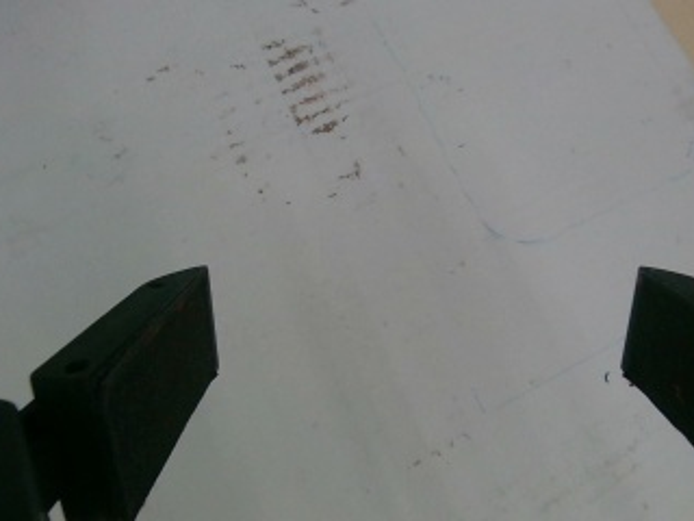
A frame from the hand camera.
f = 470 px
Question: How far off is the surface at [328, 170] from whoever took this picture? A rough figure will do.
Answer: roughly 0.28 metres

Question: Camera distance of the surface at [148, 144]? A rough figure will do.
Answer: roughly 0.28 metres

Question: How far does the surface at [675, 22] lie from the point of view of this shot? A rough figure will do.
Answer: roughly 0.34 metres

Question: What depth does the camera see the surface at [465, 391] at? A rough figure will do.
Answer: roughly 0.26 metres

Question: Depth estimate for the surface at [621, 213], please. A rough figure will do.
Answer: roughly 0.29 metres

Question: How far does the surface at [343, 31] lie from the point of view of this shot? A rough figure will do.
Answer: roughly 0.31 metres

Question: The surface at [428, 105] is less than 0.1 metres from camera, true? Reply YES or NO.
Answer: NO

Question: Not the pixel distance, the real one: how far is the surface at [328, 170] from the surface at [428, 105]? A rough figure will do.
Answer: roughly 0.08 metres

